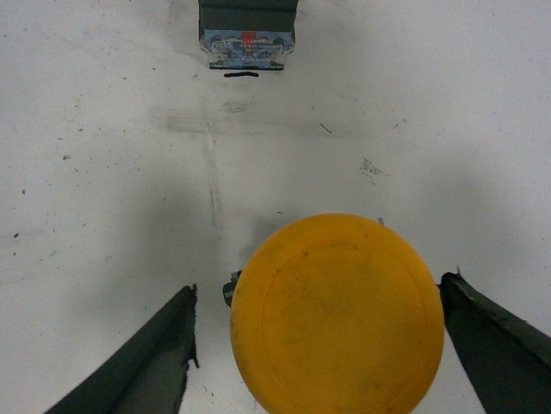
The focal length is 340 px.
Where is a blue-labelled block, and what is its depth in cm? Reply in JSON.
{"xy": [245, 44], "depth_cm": 13.2}
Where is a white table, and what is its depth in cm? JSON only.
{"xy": [104, 172], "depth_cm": 13.7}
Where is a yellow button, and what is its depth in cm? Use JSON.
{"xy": [336, 315], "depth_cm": 7.3}
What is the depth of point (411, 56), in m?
0.163
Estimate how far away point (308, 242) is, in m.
0.075
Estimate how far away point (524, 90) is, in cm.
16.7
